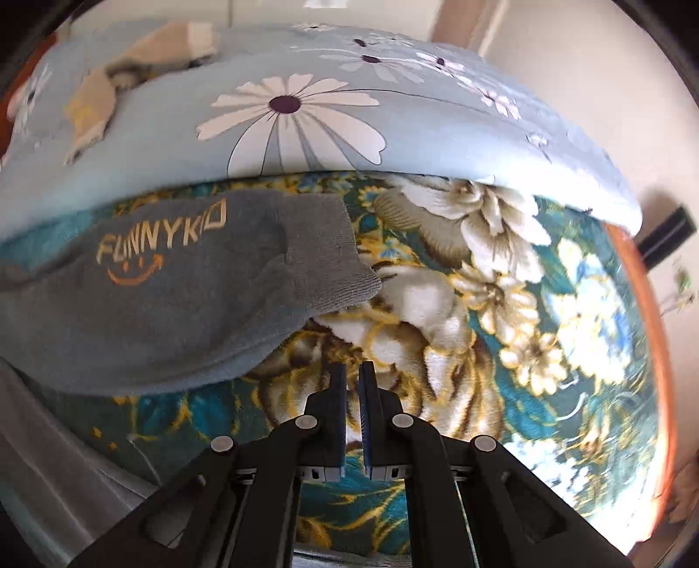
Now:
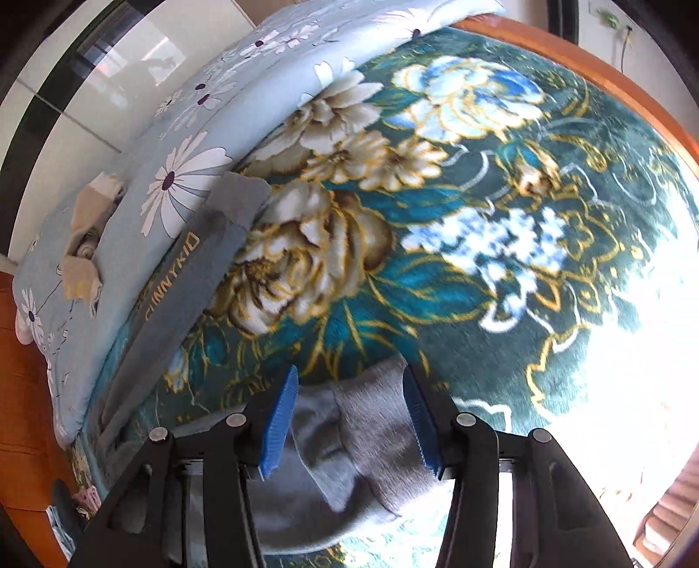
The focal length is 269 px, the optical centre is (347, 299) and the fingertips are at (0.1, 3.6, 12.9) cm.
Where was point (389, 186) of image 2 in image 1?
[520, 376]
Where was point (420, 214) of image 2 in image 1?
[526, 426]
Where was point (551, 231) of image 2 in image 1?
[577, 485]
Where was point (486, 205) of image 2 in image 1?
[561, 445]
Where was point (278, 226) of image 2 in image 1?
[398, 322]
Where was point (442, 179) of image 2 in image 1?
[552, 400]
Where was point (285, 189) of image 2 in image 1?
[425, 274]
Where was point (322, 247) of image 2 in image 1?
[439, 399]
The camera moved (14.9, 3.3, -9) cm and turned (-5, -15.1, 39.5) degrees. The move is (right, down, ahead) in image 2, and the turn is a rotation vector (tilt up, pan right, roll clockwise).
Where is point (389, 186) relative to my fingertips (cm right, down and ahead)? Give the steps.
Same point in image 1: (520, 376)
Lens distortion: too large to triangulate
Depth by eye ≈ 23.0 cm
Right of the camera ≈ 3.8 cm
Down from the camera ≈ -10.4 cm
From the fingertips = (right, down, depth) − fingertips = (3.8, -10.4, 23.0) − (0.1, 3.6, 12.9) = (3.7, -14.0, 10.1) cm
Between the fingers? no
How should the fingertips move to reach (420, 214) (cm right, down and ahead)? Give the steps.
Same point in image 1: (526, 426)
Lens distortion: too large to triangulate
Depth by eye ≈ 21.1 cm
Right of the camera ≈ 6.1 cm
Down from the camera ≈ -7.1 cm
From the fingertips = (right, down, depth) − fingertips = (6.1, -7.1, 21.1) − (0.1, 3.6, 12.9) = (6.0, -10.7, 8.2) cm
Between the fingers? no
